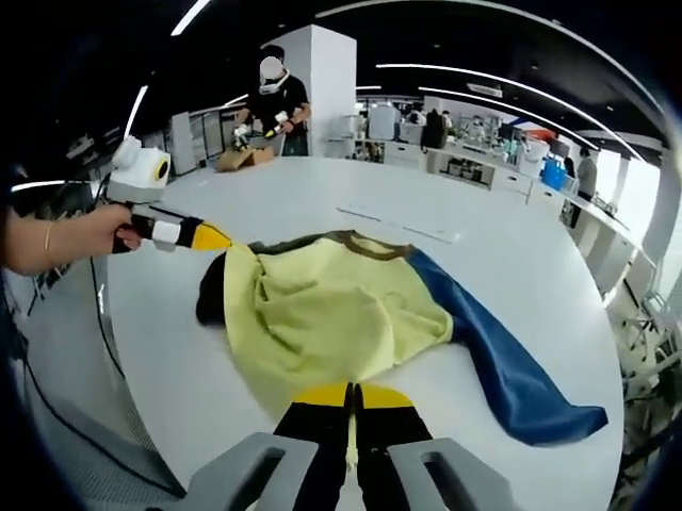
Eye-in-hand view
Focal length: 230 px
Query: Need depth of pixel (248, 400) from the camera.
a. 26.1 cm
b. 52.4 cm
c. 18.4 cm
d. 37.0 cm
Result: c.
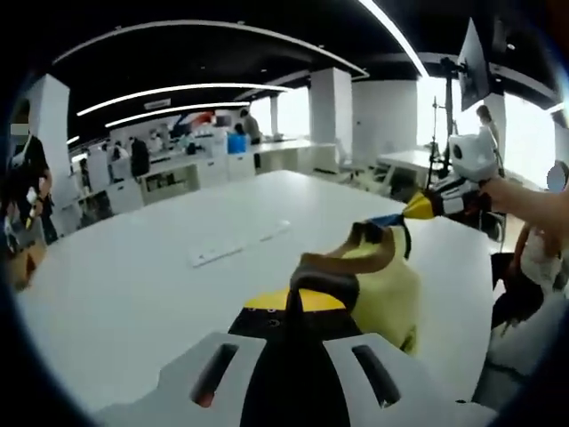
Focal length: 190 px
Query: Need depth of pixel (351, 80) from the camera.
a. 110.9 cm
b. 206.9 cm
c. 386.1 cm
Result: c.
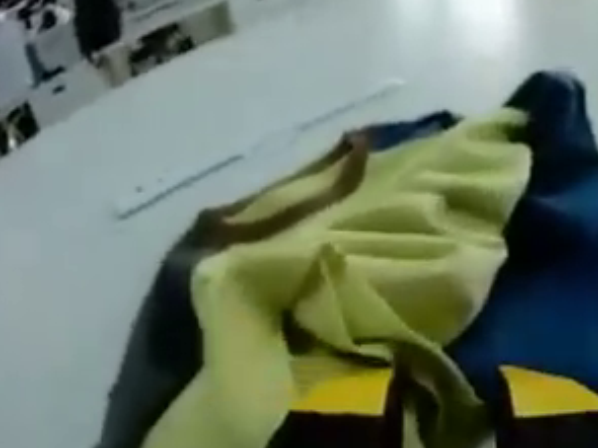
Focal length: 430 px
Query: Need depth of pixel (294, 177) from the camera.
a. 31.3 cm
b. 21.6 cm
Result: a.
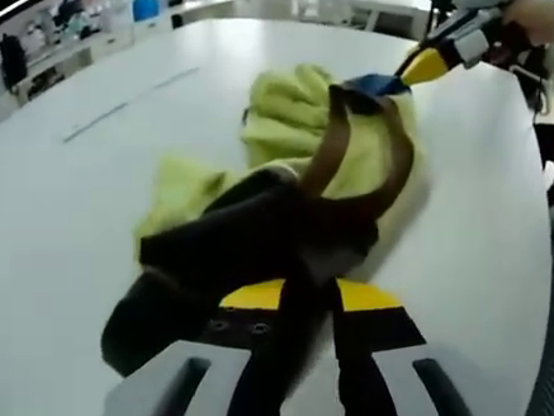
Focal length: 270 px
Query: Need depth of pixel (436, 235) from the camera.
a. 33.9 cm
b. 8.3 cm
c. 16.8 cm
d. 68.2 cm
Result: c.
